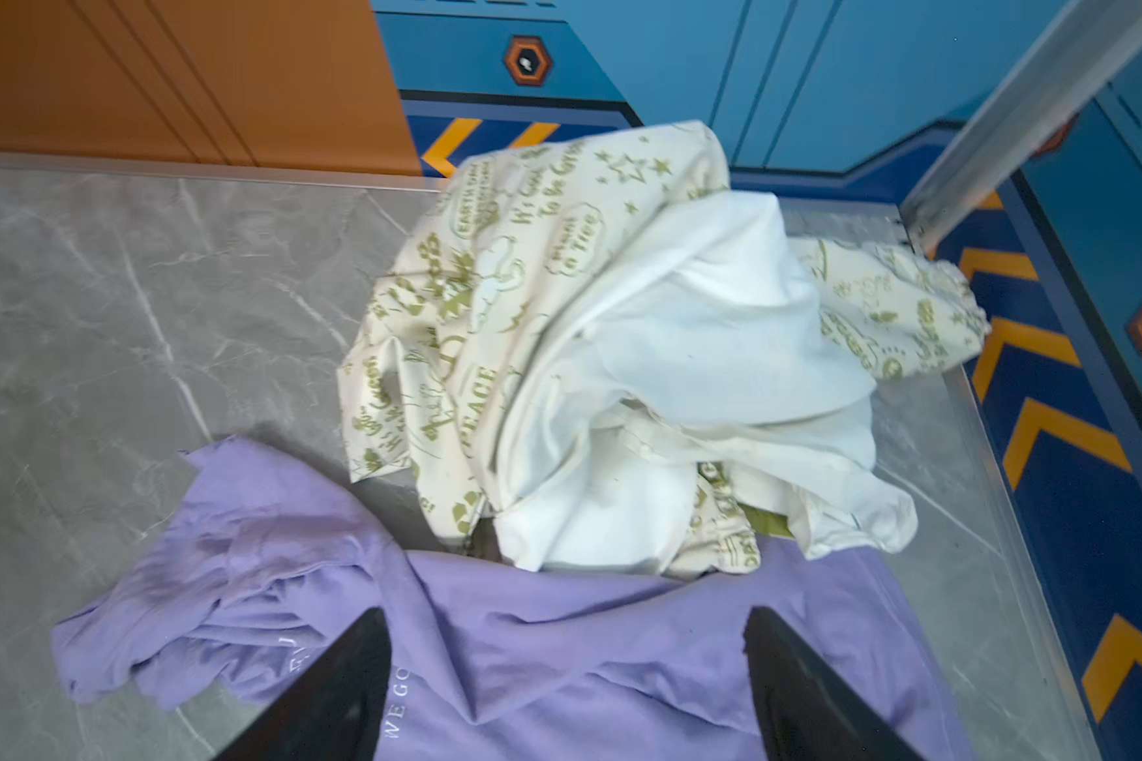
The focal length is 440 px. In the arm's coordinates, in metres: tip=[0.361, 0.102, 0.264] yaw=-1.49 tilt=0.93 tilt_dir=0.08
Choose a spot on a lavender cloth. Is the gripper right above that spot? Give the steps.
Lavender cloth: at (557, 675)
Spot straight below the gripper: (562, 621)
Offset right in the image ≈ -0.002 m
Offset up in the image ≈ -0.025 m
Image right, in the arm's axes = (cos(yaw), sin(yaw)) = (cos(-1.49), sin(-1.49)) = (0.081, -0.997)
Image up, in the arm's axes = (-sin(yaw), cos(yaw)) = (0.997, 0.081)
Move = offset right * image right + offset up * image up = -0.002 * (0.081, -0.997) + (-0.025) * (0.997, 0.081) = (-0.025, 0.000) m
Target = tip + move = (0.361, 0.102) + (-0.025, 0.000) = (0.336, 0.102) m
Length of the move = sqrt((-0.025)^2 + 0.000^2) = 0.025 m
Lined up (within 0.02 m)? 0.025 >= 0.02, so no
